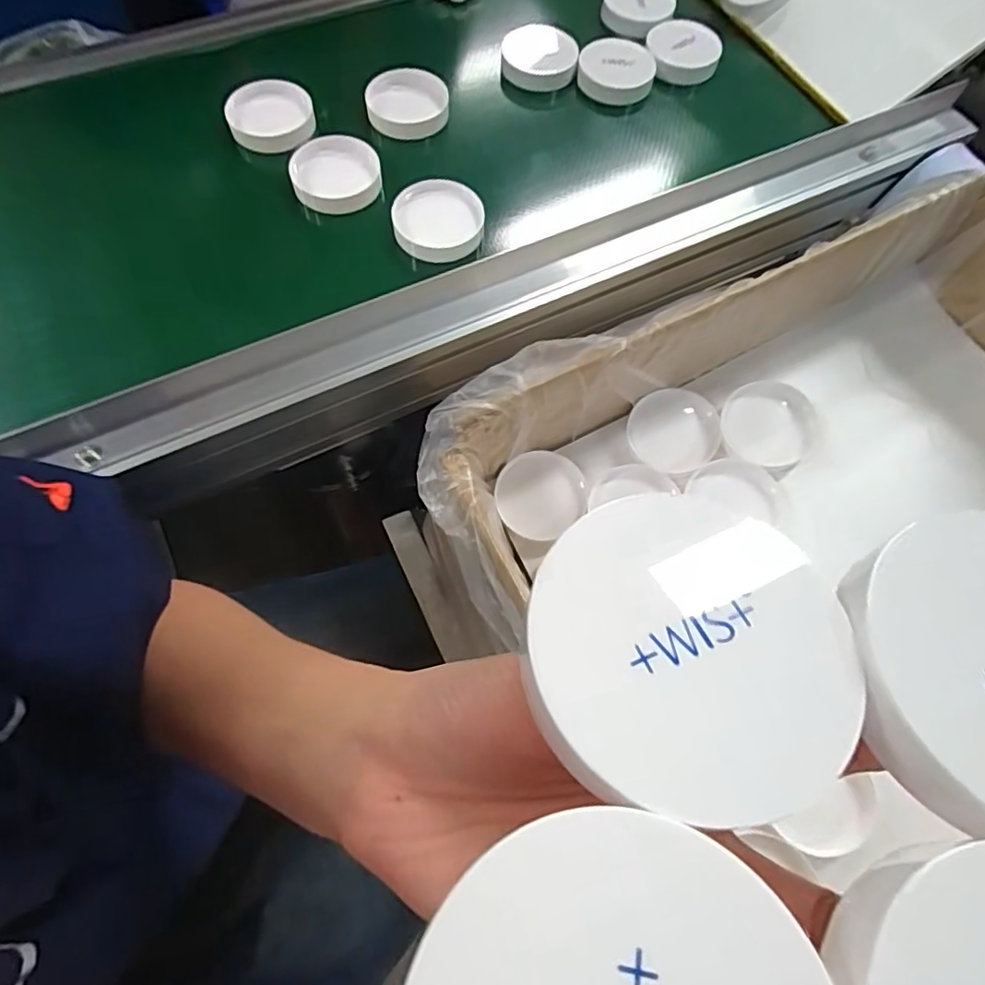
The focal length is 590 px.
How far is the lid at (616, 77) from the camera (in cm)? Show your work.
Endpoints: (576, 72), (656, 72)
Real size ≈ 8.2 cm
Size in the image = 656 - 576 = 80 px
Distance = focal length × real size / size in the image = 590 × 8.2 / 80 = 60.5 cm
